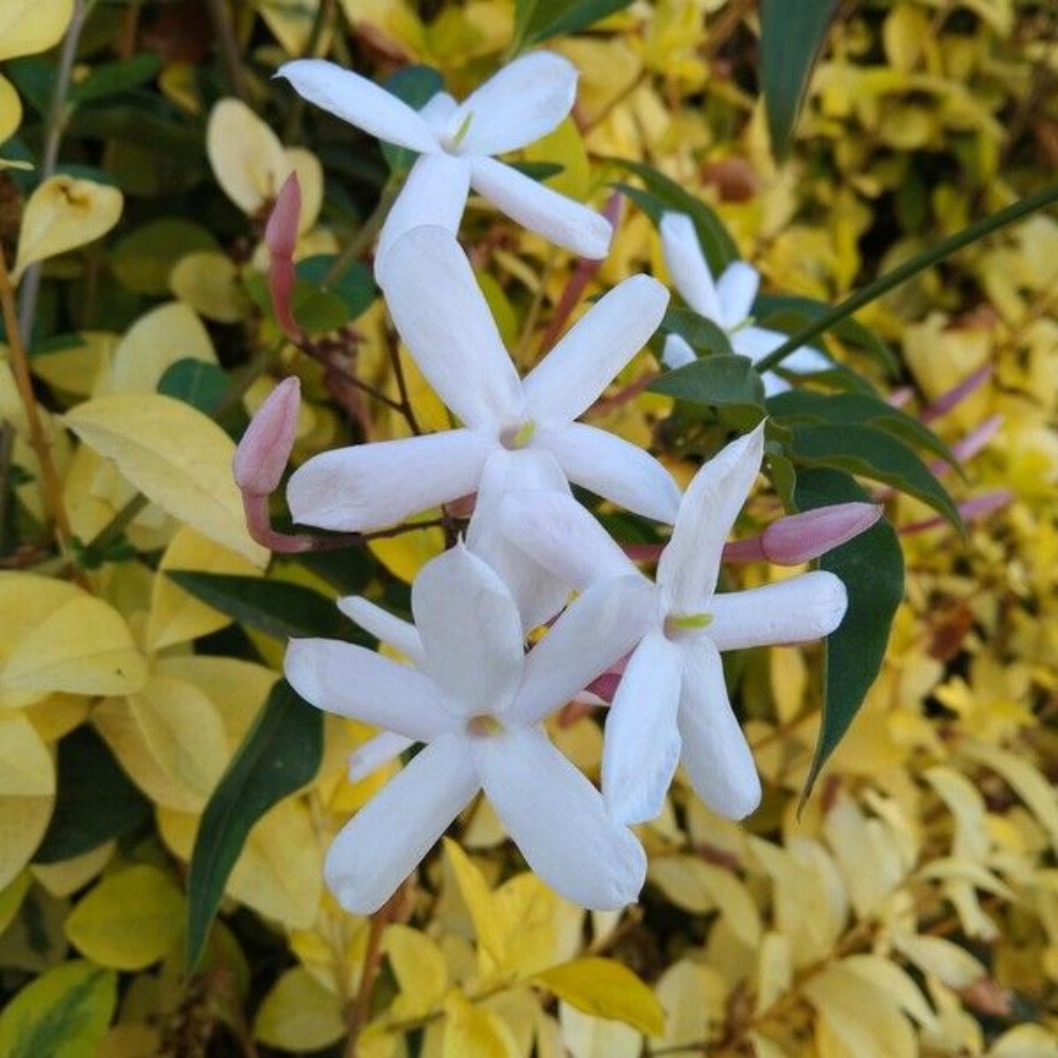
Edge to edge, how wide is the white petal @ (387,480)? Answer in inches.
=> ~0.2 in
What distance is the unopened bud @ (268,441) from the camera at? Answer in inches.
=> ~4.4 in
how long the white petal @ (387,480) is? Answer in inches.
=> ~0.5 in
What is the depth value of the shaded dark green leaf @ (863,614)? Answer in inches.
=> ~4.9 in
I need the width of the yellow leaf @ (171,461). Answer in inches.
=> ~0.3 in
